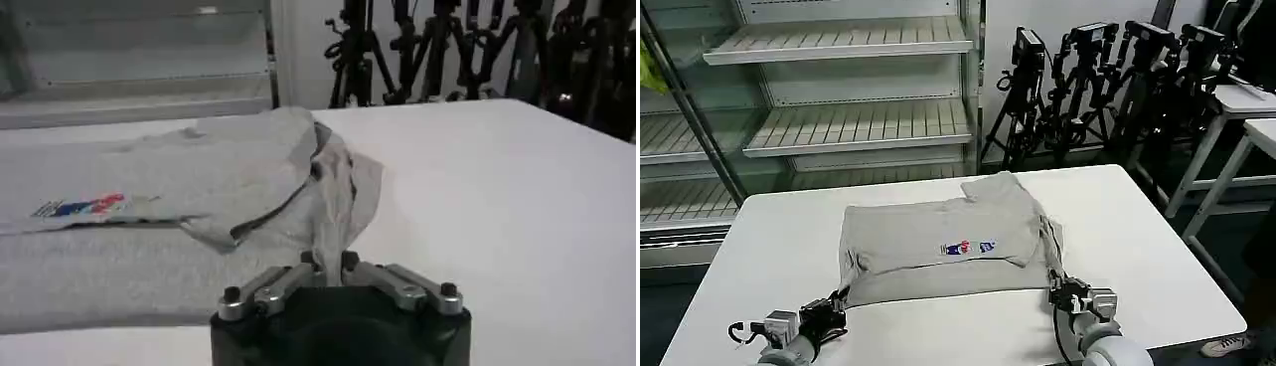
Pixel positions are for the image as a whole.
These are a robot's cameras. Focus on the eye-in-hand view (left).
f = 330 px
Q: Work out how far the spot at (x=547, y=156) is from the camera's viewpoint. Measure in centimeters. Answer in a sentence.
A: The z-distance from the camera to the spot at (x=547, y=156) is 39.5 cm.
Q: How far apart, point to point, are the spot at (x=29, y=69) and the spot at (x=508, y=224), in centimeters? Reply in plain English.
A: Straight-line distance, the spot at (x=29, y=69) to the spot at (x=508, y=224): 153.0 cm.
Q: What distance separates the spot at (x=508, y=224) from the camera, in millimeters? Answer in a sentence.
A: Seen from the camera, the spot at (x=508, y=224) lies at a depth of 281 mm.
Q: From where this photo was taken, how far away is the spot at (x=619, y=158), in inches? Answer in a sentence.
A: The estimated depth of the spot at (x=619, y=158) from the camera is 15.4 in.
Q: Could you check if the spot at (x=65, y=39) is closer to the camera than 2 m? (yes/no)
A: Yes.
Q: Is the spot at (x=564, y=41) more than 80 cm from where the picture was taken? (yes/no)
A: Yes.
